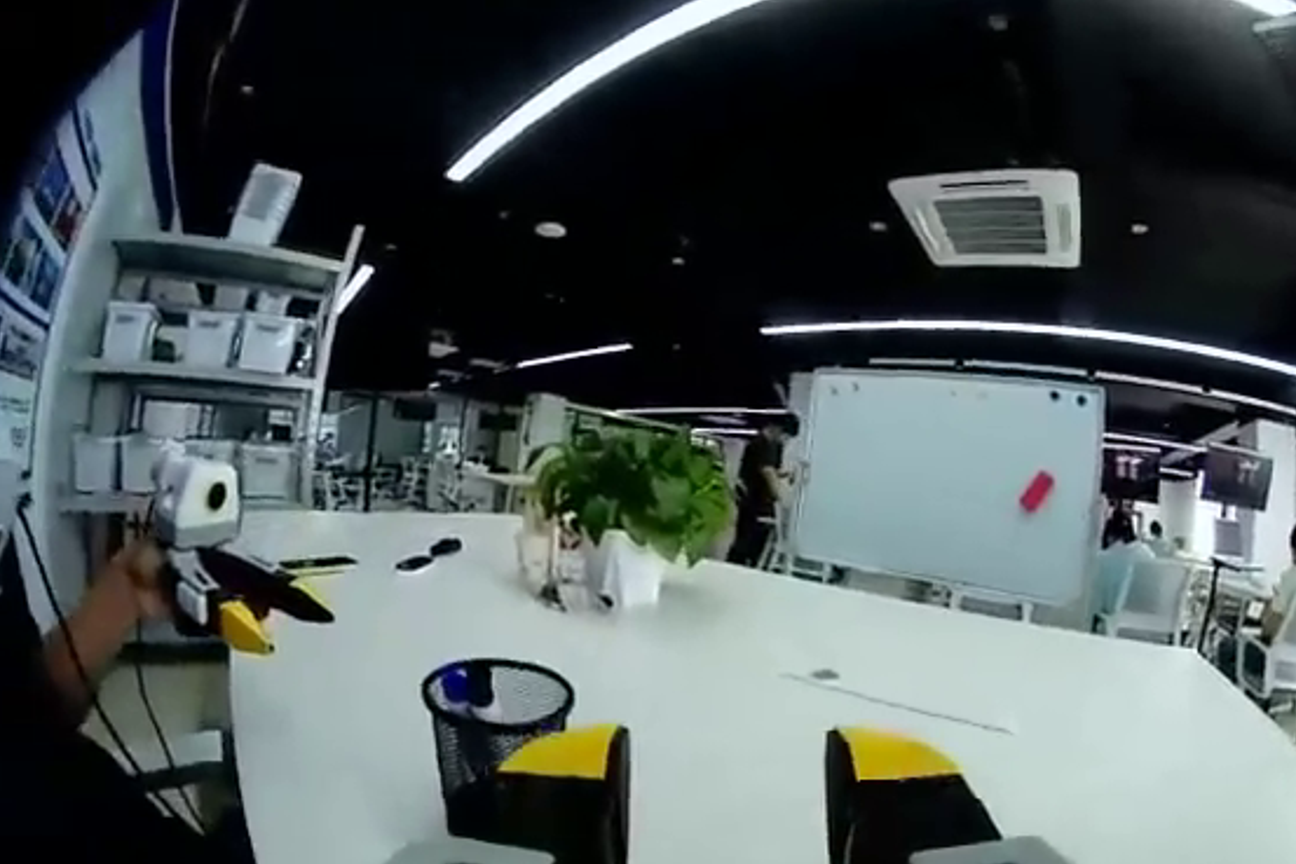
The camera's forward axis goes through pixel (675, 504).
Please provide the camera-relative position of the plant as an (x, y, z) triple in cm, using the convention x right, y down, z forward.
[-9.0, -3.6, 76.4]
